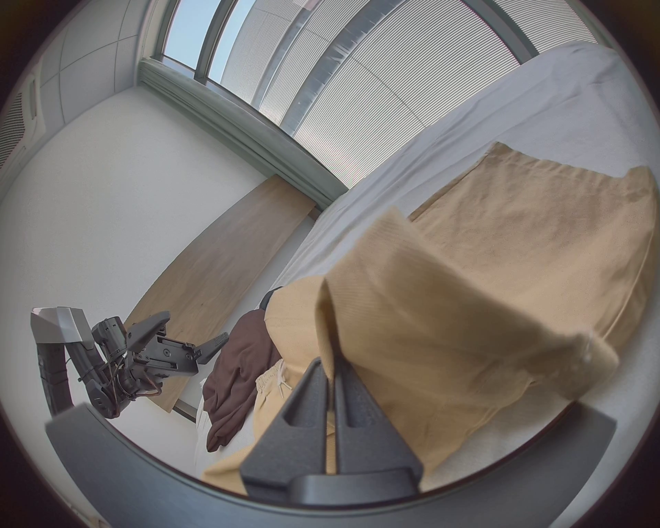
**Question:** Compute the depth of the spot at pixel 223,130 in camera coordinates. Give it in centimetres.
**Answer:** 100.5 centimetres

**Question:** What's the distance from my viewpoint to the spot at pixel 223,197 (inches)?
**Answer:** 40.0 inches

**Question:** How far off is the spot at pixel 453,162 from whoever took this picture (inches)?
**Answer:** 9.9 inches

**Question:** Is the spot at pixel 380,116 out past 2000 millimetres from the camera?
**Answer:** no

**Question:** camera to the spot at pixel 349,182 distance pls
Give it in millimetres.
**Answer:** 1183 millimetres

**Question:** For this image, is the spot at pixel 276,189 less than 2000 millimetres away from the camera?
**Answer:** yes

